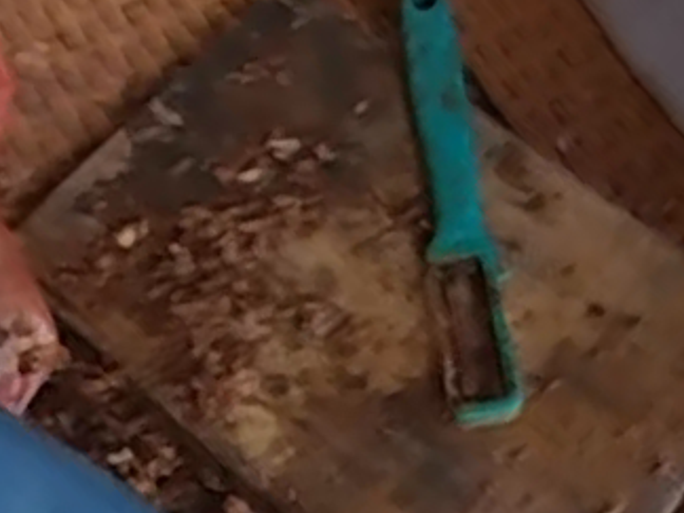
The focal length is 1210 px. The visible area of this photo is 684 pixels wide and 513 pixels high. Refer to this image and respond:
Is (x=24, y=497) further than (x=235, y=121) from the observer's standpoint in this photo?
No

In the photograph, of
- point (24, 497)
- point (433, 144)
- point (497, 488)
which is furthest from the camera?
point (433, 144)

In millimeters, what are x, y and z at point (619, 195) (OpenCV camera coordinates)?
(100, -22, 437)

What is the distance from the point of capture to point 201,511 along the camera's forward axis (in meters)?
0.380

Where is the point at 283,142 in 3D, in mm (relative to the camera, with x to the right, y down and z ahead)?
(-20, -40, 426)

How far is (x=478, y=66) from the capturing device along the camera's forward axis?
1.512 feet

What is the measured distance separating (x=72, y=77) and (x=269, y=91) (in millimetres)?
82

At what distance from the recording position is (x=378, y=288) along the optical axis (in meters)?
0.405

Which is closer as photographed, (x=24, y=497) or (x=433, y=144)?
(x=24, y=497)

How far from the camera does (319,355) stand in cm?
39.3

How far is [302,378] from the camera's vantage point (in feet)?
1.279

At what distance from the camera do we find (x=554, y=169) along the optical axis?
1.383 feet

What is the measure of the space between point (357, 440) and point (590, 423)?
74mm

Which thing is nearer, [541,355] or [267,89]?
[541,355]

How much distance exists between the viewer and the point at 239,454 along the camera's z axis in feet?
1.246

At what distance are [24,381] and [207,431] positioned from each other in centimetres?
5.9

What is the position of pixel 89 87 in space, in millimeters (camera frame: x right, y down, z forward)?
(-96, -64, 462)

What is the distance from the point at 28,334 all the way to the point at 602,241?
0.625ft

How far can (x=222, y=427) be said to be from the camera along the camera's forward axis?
15.03 inches

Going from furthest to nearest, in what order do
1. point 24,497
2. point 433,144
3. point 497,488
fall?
point 433,144 > point 497,488 > point 24,497

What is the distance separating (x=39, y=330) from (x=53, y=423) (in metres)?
0.039

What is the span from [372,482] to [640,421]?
3.42 inches

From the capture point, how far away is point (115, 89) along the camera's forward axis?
0.461m
